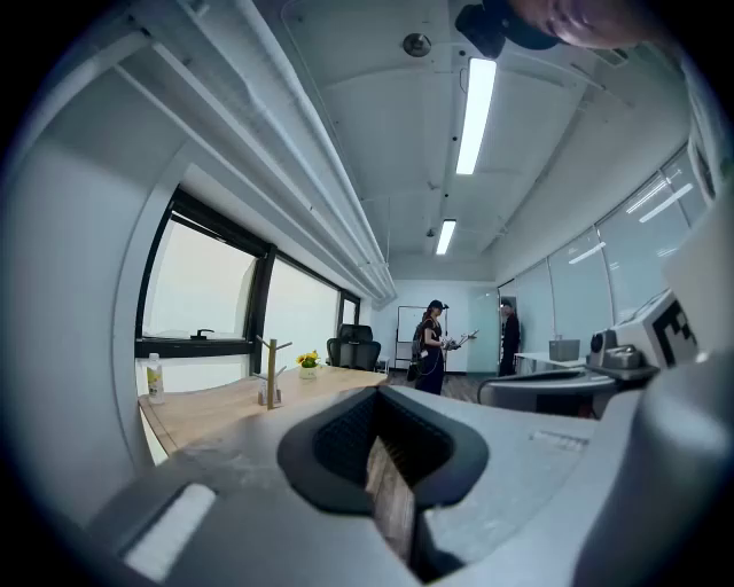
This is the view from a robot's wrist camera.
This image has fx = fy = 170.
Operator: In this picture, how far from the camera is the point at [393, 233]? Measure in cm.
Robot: 372.4 cm
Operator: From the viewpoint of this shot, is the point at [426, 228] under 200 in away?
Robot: yes
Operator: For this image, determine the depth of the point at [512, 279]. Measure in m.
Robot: 3.152 m
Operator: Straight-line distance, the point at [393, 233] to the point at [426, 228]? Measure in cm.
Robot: 71.5 cm
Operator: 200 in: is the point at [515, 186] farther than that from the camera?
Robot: no
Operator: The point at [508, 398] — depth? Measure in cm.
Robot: 9.4 cm
